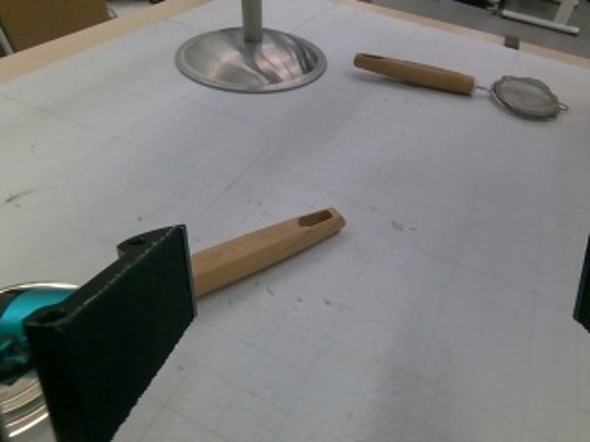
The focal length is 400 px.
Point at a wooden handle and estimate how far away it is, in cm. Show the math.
Position in the image: (231, 260)
Edge pixels: (258, 231), (272, 263)
Apparent size = sqrt((272 - 258)^2 + (263 - 231)^2) = 35 px
Physical size ≈ 1.9 cm
Distance from the camera = focal length * physical size / apparent size = 400 * 1.9 / 35 = 21.7 cm
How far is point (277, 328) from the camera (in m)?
0.197
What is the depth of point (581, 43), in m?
2.447
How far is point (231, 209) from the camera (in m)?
0.252
